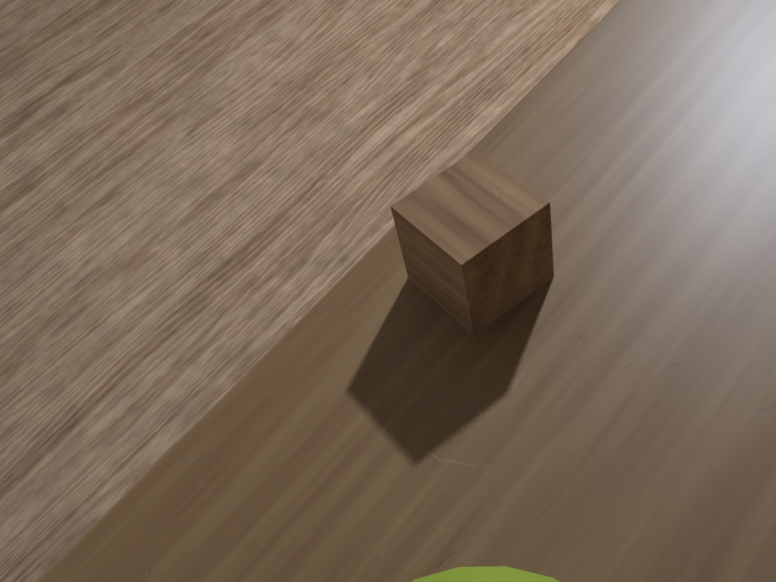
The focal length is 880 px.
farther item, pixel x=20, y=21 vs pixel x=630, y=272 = pixel x=20, y=21
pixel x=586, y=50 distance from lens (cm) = 29.3
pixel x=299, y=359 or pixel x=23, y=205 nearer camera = pixel x=299, y=359
